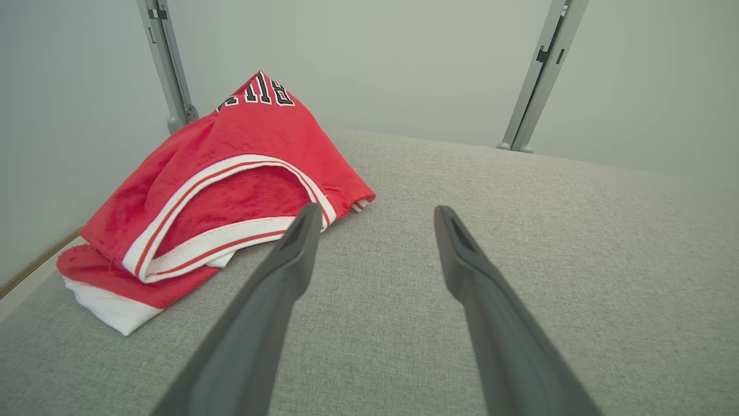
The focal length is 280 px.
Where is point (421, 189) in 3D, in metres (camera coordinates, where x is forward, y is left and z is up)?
(0.339, -0.063, 0.011)

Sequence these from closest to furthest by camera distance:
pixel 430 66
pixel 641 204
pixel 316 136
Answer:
pixel 316 136, pixel 641 204, pixel 430 66

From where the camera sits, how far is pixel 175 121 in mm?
754

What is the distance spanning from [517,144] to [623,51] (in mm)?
317

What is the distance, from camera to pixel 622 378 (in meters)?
0.188

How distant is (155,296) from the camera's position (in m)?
0.201

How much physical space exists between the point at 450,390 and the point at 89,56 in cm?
79.1

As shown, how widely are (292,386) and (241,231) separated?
0.127m

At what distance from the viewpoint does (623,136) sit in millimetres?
758

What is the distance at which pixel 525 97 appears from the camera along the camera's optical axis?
0.745m

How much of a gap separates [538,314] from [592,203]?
0.691ft

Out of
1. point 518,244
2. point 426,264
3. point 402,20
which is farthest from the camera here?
point 402,20

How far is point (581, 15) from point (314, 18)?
0.630 m

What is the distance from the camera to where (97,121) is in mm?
548

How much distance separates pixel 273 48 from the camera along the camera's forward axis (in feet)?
2.456

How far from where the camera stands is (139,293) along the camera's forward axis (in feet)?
0.659

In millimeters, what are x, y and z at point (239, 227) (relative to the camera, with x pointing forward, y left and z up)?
(241, 111, -24)

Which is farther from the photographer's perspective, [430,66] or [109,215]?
[430,66]

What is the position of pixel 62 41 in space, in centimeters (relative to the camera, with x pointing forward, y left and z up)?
(46.0, 54.3, 28.0)

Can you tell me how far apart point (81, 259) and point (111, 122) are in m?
0.545

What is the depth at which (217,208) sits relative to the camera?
0.771 feet

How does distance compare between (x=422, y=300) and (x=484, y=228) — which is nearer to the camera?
(x=422, y=300)

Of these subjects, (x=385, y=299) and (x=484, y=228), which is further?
(x=484, y=228)
